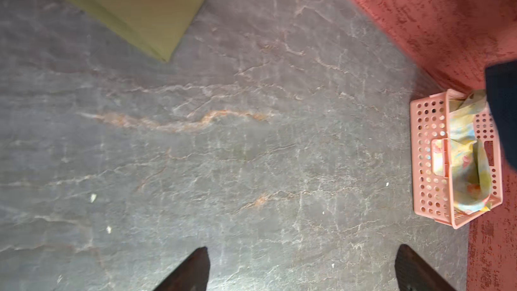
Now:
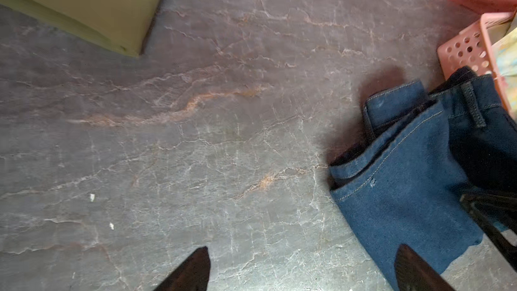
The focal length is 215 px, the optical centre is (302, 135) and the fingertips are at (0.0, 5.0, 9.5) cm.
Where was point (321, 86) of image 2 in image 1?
[319, 121]
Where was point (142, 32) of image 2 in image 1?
[177, 40]
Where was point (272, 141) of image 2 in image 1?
[271, 165]
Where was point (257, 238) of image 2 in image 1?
[244, 253]
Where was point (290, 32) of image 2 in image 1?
[302, 68]
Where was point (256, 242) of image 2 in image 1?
[243, 256]
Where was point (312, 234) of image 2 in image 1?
[290, 252]
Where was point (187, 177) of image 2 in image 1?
[191, 188]
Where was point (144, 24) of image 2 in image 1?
[180, 34]
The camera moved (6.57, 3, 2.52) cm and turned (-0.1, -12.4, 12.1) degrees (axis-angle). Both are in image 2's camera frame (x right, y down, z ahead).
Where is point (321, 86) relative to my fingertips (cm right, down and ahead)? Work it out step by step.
Same point in image 1: (319, 121)
Lens distortion: small
Corrected for the turn = (319, 121) rotated by (0.1, 12.4, -12.1) degrees = (363, 112)
Disparity in x = 363 - 321 = 42 px
Pixels from centre = 363 - 302 = 61 px
Depth = (focal length × move right - pixels from centre × move ahead) / disparity = (215 × 6.57 - 61 × 2.52) / 42 = (1412.55 - 153.72) / 42 = 1258.83 / 42 = 30.0 cm
Right of the camera ≈ 2.7 cm
Down from the camera ≈ -6.4 cm
From the fingertips = (right, down, depth) - fingertips = (2.7, -6.4, 30.0) - (0.0, 5.0, 9.5) = (2.7, -11.4, 20.5) cm
Between the fingers? no
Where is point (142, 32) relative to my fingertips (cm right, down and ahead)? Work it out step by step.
Same point in image 1: (177, 40)
Lens distortion: small
Corrected for the turn = (177, 40) rotated by (0.1, 12.4, -12.1) degrees = (218, 70)
Disparity in x = 218 - 142 = 76 px
Pixels from centre = 218 - 302 = -84 px
Depth = (focal length × move right - pixels from centre × move ahead) / disparity = (215 × 6.57 - (-84) × 2.52) / 76 = (1412.55 - (-211.68)) / 76 = 1624.23 / 76 = 21.4 cm
Right of the camera ≈ -16.0 cm
Down from the camera ≈ -9.6 cm
From the fingertips = (right, down, depth) - fingertips = (-16.0, -9.6, 21.4) - (0.0, 5.0, 9.5) = (-16.0, -14.6, 11.9) cm
Between the fingers? no
